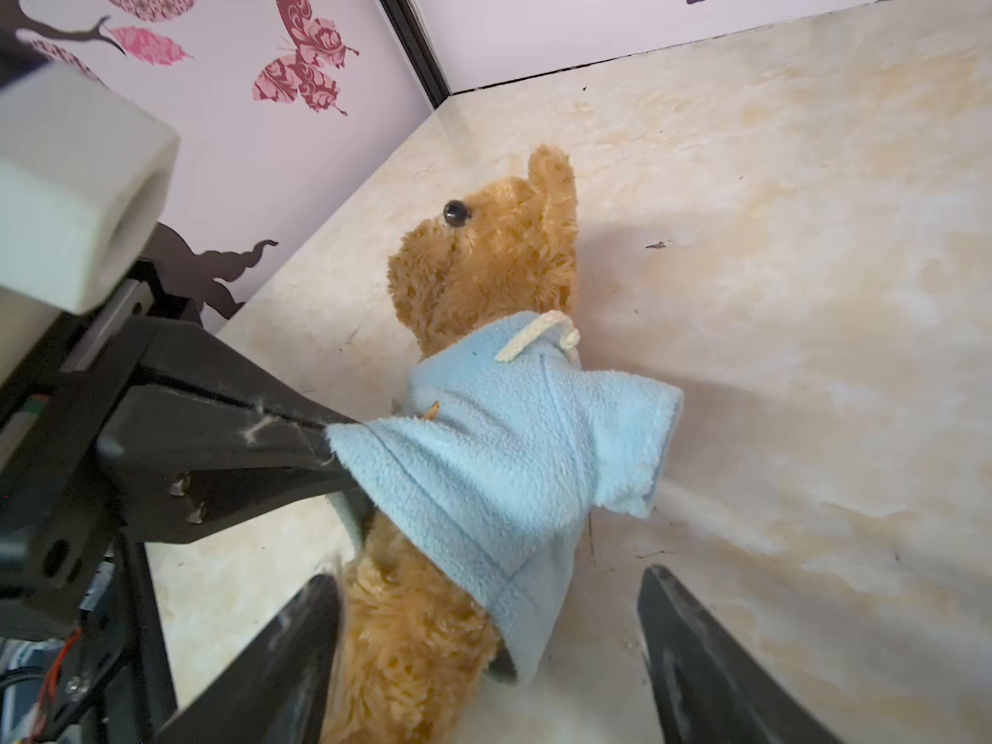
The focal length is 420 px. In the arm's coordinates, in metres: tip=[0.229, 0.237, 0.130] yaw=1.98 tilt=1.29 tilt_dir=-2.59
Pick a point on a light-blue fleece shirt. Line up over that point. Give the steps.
Light-blue fleece shirt: pixel (543, 442)
Going straight down, the gripper lands at: (610, 682)
Error right in the picture ≈ 0.012 m, ignoring height (the point only appears left of the landing spot because of the viewpoint)
Error up in the picture ≈ 0.045 m
Picture right, in the arm's axes = (cos(yaw), sin(yaw)) = (cos(1.98), sin(1.98)) = (-0.398, 0.917)
Picture up, in the arm's axes = (-sin(yaw), cos(yaw)) = (-0.917, -0.398)
Move = error right * picture right + error up * picture up = 0.012 * (-0.398, 0.917) + 0.045 * (-0.917, -0.398) = (-0.046, -0.007) m
Goal = tip + move = (0.229, 0.237) + (-0.046, -0.007) = (0.183, 0.230) m
Distance to move = sqrt((-0.046)^2 + (-0.007)^2) = 0.047 m
Lined up before the move (within 0.02 m)? 0.047 >= 0.02, so no
